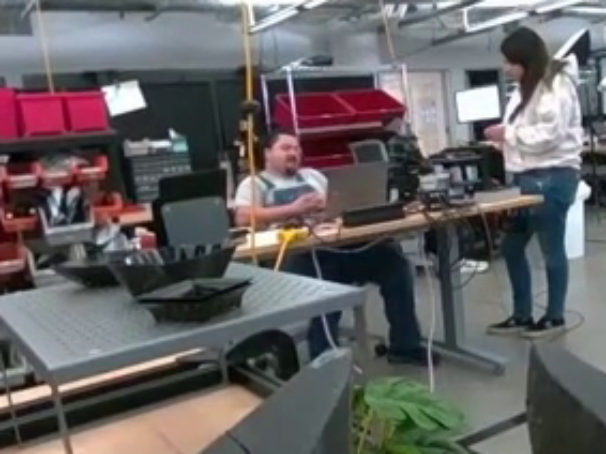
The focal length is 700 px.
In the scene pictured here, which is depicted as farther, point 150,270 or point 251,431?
point 150,270

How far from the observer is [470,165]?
3.18 meters

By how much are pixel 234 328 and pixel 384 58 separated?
15.625ft

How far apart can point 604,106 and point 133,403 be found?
5184mm

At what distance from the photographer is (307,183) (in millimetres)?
2893

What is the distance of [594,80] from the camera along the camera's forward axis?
512.8 cm

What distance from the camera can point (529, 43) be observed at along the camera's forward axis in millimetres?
2990

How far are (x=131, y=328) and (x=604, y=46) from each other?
5.40 meters

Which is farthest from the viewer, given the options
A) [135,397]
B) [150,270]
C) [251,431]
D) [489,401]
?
[489,401]

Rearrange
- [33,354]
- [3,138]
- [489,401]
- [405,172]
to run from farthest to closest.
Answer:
[405,172]
[489,401]
[3,138]
[33,354]

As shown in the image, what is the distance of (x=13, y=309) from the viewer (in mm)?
602

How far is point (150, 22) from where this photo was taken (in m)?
4.78

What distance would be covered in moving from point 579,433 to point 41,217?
7.188ft

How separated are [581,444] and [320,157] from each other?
3251mm

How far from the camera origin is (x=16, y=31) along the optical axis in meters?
4.57

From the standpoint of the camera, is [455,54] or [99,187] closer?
[99,187]

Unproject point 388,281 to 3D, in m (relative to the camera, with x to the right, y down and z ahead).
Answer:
(0.406, 0.257, 3.228)

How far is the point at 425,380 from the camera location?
2.99 meters

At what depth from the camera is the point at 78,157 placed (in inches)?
84.70

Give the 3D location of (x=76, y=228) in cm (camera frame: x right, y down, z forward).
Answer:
(-66.8, 0.6, 213.6)

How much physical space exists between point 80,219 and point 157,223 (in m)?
0.24

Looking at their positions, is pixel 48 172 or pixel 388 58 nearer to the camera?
pixel 48 172

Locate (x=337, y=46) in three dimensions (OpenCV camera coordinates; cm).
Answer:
(25.3, -126.7, 494.6)
